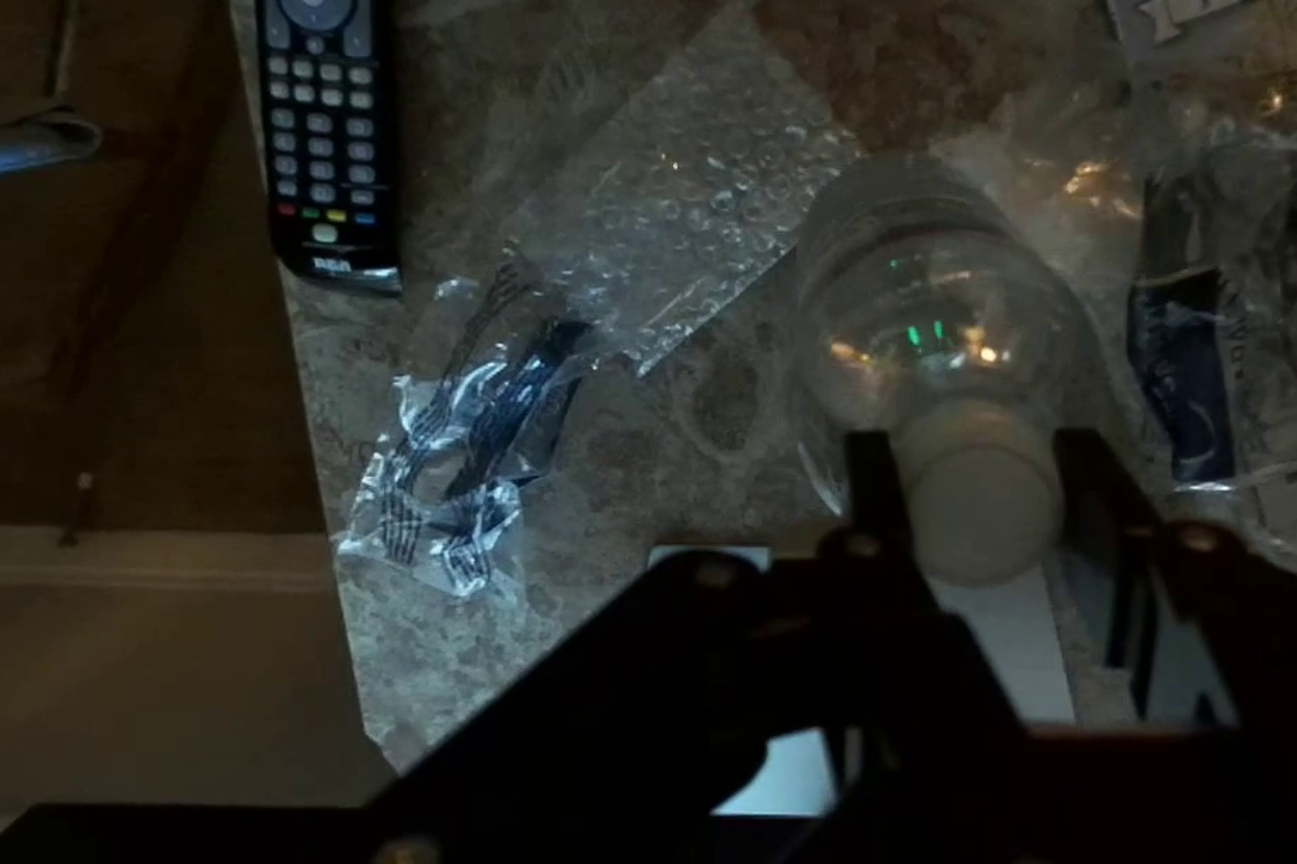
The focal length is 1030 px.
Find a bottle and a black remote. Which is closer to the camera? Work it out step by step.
Bottle: at (938, 321), depth ~ 20.3 cm
Black remote: at (334, 237), depth ~ 39.3 cm
Comparison: 20.3 < 39.3
Closer: bottle
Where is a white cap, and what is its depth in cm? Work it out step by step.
Pixel: (976, 459)
Edge pixels: (962, 402), (1001, 581)
Span in pixels = sqrt((1001 - 962)**2 + (581 - 402)**2) = 183 px
Real span ~ 3.0 cm
Distance from the camera = focal length * real span / span in pixels = 1030 * 3.0 / 183 = 16.9 cm
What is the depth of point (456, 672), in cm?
49.3
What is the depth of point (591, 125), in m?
0.396
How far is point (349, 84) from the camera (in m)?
0.372
